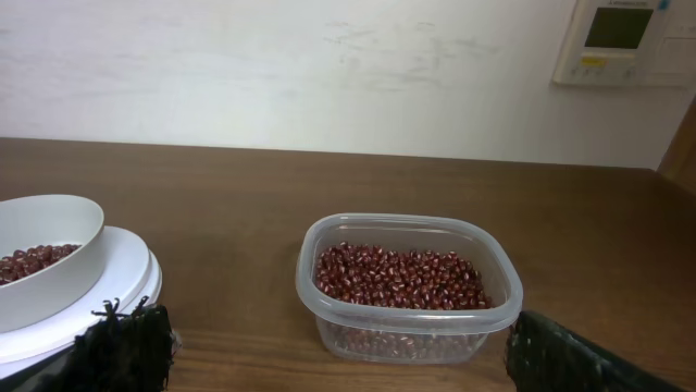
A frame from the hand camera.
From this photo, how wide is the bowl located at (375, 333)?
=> Maybe 6.1 inches.
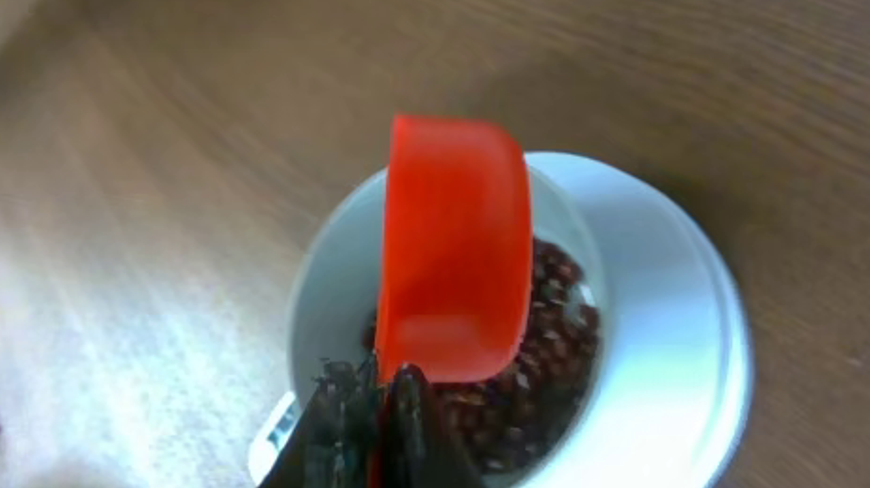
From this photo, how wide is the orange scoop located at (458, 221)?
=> Maybe 1.0 inches.
